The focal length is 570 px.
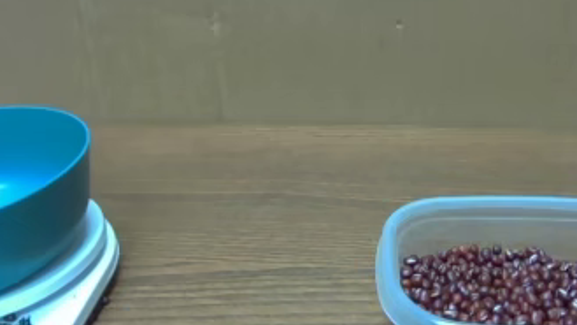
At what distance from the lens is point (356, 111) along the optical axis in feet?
2.05

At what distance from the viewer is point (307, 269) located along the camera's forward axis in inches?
16.00

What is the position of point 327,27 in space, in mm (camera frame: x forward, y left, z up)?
(585, -41, 140)

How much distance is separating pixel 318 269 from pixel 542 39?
1.139 feet

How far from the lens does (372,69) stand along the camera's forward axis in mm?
600

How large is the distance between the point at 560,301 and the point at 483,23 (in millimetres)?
344

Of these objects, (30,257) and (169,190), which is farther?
(169,190)

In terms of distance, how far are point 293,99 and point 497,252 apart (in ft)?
1.11

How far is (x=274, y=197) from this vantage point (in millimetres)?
499

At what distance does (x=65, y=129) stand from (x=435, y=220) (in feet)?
0.85

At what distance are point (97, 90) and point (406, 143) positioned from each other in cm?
35.0

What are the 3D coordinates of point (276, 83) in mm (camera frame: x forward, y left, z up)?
(622, 12, 86)

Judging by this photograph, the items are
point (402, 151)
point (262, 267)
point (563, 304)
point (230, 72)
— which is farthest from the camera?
point (230, 72)

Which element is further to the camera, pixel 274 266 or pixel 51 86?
pixel 51 86

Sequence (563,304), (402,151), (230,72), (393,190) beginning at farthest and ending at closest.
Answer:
(230,72), (402,151), (393,190), (563,304)

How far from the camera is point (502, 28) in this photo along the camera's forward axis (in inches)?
22.11

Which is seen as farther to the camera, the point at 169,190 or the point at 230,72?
the point at 230,72

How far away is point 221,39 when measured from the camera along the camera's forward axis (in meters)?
0.61

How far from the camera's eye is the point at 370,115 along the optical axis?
0.62 metres

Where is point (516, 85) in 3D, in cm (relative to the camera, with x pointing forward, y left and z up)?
(58.6, -24.1, 8.2)

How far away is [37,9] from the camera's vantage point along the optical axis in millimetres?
619

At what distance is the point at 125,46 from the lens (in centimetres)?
62.5

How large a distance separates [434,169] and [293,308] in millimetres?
222
